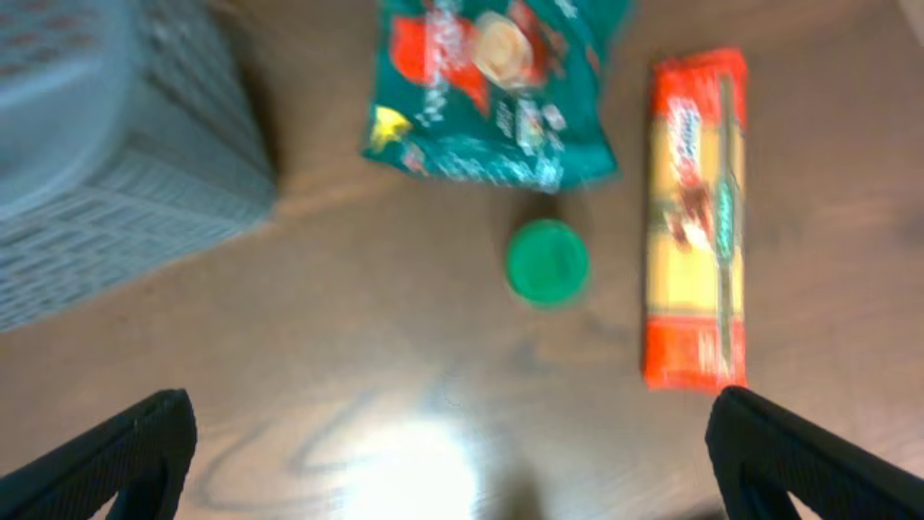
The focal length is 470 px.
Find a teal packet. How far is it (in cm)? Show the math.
Location: (493, 64)
Edges: (378, 81), (598, 96)
Size in the image = sqrt((598 - 378)^2 + (96 - 81)^2) = 221 px
Actual size: about 20.2 cm
Depth = focal length * actual size / size in the image = 470 * 20.2 / 221 = 43.0 cm
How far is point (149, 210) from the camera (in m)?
0.285
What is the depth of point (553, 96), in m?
0.408
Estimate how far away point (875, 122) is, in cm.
44.7
